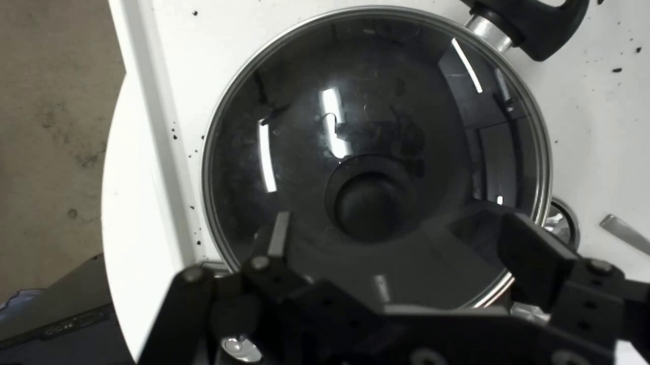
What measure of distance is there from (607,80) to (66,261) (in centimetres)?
170.8

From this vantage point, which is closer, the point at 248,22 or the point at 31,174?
the point at 248,22

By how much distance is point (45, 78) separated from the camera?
49.24 inches

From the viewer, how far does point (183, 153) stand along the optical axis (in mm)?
418

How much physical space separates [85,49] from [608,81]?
1398 millimetres

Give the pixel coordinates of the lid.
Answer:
(295, 96)

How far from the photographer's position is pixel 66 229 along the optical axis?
1.399m

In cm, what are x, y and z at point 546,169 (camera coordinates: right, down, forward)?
(15.0, -1.0, 25.4)

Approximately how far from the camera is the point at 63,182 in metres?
1.348

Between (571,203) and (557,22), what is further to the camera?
(571,203)

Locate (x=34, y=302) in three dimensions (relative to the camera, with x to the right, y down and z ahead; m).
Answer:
(-0.743, 0.302, 0.952)

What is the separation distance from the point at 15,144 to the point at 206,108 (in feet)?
4.399

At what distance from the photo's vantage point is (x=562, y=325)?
8.4cm

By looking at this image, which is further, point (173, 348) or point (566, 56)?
point (566, 56)

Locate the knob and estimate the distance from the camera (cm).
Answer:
[371, 203], 21.9 cm

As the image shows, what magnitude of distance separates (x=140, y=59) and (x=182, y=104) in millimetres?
59

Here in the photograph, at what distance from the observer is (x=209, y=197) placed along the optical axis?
28.9 cm

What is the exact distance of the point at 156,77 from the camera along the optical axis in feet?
1.311

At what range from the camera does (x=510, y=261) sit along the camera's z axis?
0.501 ft
